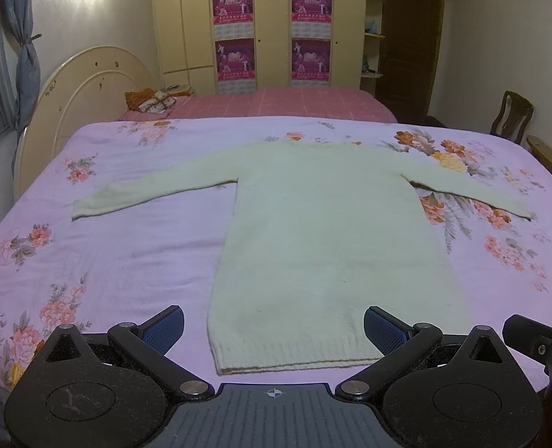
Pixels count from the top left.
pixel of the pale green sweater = [326, 242]
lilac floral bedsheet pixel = [102, 260]
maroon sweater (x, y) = Maroon sweater not visible.
